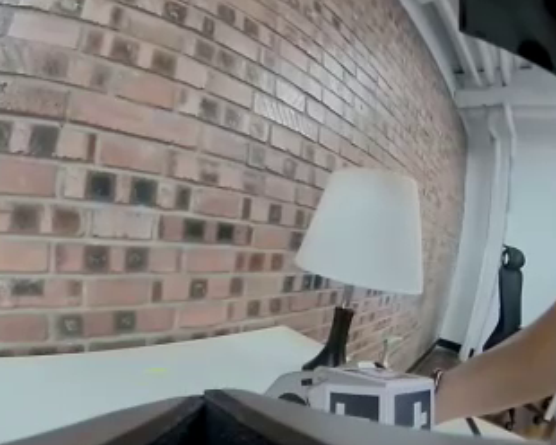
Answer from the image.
1. Point (413,95) is how far from the camera, in cm? Digits only.
136.6
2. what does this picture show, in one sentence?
it shows a lamp on a white table beside a brick wall, with a person's arm coming in from the right.
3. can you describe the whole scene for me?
a white tabletop sits against a brick wall, with a lamp that has a white shade and a dark base standing on it. in front there's a white block with black square markings, and someone's forearm reaches in from the right. part of the gripper shows along the bottom edge.
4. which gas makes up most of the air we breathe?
nitrogen
5. Estimate, in the real 3D scene, the distance from point (112,158) to the lamp at (361,230). Use cm. Digits only.
39.6
6. What is the distance between the camera and the lamp at (361,230), in cm? Digits only.
40.3
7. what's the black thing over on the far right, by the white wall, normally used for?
sitting on, it's a chair
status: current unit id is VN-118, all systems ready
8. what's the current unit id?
the current unit id is VN-118.
